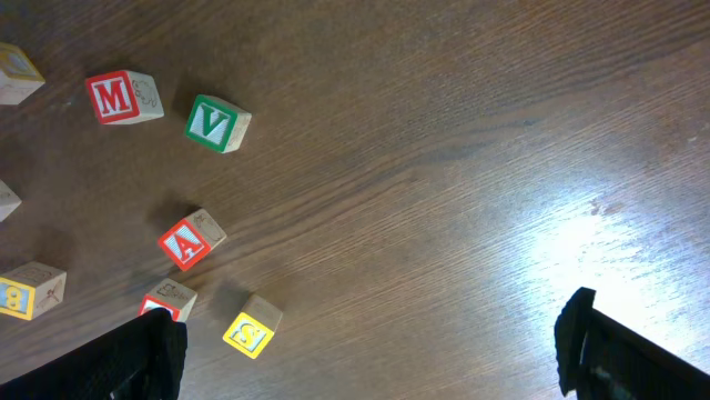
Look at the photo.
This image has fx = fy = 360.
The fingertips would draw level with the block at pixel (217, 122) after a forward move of 0.166 meters.
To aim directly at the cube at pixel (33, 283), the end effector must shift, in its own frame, down.
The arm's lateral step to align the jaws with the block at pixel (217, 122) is 0.090 meters to the left.
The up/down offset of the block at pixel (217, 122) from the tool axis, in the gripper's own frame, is 0.018 meters up.
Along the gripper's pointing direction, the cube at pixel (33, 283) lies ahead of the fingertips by 0.151 meters.
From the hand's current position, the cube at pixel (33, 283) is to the left.
